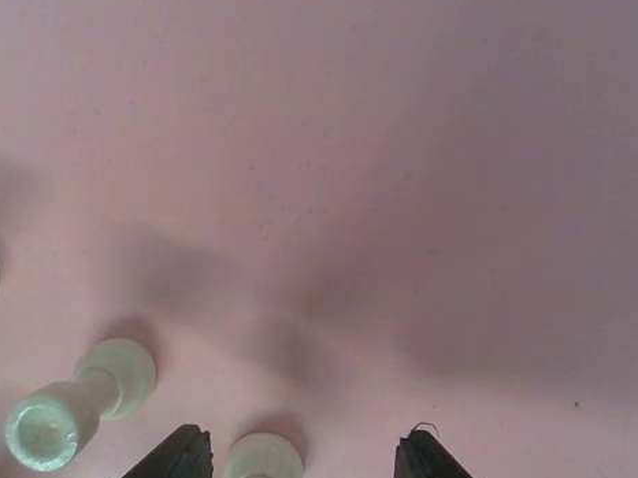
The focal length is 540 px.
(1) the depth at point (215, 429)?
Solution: Estimated at 11.6 centimetres.
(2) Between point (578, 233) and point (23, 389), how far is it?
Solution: approx 12.4 centimetres
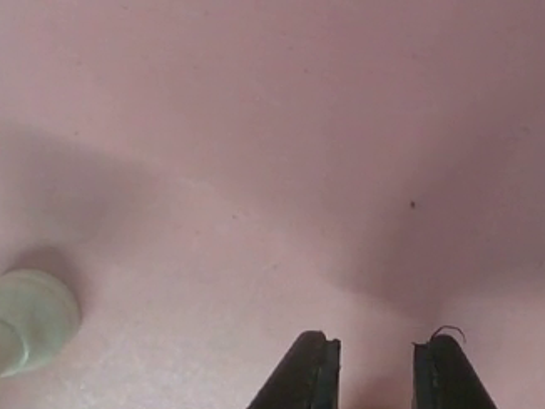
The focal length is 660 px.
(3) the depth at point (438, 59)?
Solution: Estimated at 9.5 centimetres.
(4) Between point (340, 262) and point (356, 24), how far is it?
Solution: approx 3.9 centimetres
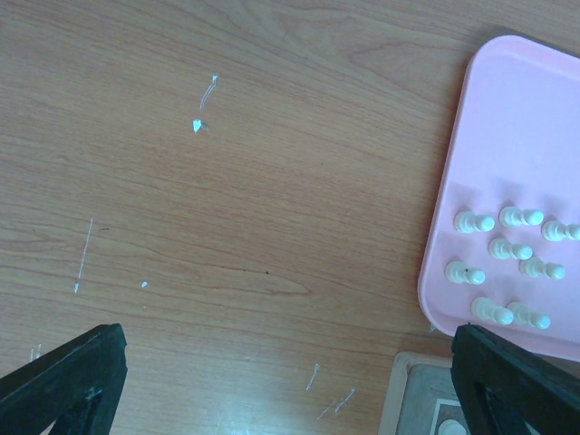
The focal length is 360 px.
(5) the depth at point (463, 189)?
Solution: Estimated at 25.8 centimetres.
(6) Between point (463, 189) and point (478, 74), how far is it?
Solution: approx 8.5 centimetres
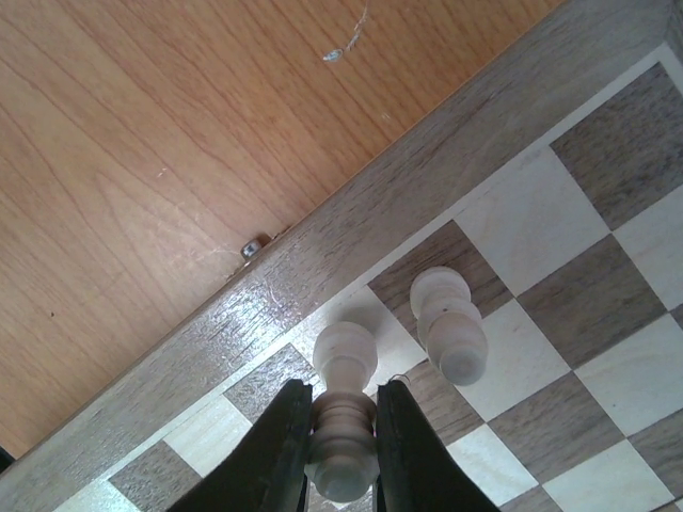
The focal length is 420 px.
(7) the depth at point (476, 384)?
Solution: Estimated at 12.8 centimetres.
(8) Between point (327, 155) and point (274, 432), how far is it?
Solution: approx 9.4 centimetres
